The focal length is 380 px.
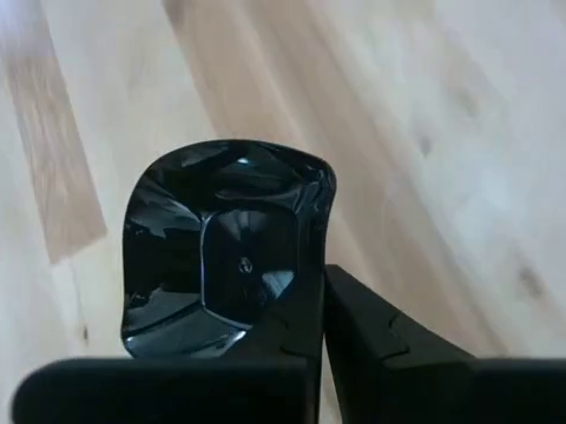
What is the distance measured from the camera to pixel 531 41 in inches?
6.49

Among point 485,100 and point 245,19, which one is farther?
point 245,19

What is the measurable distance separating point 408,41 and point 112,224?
0.604 feet

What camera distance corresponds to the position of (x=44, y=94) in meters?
0.259

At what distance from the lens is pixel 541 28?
0.539 feet

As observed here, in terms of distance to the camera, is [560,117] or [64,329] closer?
[560,117]

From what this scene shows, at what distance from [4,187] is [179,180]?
20.6 centimetres

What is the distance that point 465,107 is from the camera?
0.555ft

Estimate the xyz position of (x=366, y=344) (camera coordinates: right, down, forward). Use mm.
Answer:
(14, 23, 65)

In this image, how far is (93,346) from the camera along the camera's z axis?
0.211 m

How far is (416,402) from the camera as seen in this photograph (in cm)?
4.7

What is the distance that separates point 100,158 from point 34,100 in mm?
79

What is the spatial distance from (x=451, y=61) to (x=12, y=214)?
0.270 metres

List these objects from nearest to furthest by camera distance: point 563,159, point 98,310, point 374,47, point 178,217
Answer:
point 178,217, point 563,159, point 374,47, point 98,310

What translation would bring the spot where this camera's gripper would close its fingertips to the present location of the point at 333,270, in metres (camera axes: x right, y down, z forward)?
(0.002, -0.004, -0.008)

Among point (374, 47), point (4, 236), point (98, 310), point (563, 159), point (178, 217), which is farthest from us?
point (4, 236)

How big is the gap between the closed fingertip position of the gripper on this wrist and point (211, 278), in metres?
0.033

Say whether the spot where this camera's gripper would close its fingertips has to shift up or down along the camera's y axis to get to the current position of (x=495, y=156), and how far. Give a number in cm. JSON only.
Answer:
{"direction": "up", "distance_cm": 4.3}

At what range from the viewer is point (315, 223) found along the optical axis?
0.111 m

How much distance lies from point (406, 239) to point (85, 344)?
18.1 cm

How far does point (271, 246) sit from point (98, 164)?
0.541 ft

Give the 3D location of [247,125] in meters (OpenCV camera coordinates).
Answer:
(-0.019, -0.046, 0.203)

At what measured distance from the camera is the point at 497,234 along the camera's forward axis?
158 mm

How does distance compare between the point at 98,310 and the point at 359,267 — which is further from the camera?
the point at 98,310

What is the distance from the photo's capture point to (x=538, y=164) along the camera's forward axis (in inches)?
6.19

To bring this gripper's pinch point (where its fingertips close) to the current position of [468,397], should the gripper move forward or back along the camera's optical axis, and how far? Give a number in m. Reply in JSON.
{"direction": "back", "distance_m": 0.073}

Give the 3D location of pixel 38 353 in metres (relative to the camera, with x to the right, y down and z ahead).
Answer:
(-0.142, 0.083, 0.222)
